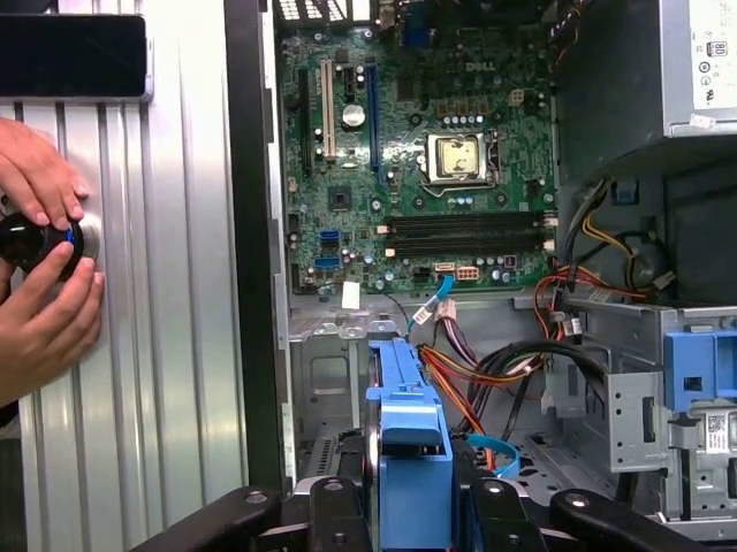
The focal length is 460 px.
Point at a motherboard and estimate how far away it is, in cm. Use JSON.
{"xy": [418, 143], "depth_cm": 41.6}
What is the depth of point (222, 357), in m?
0.44
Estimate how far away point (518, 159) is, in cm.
41.9
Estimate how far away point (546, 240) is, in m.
0.40
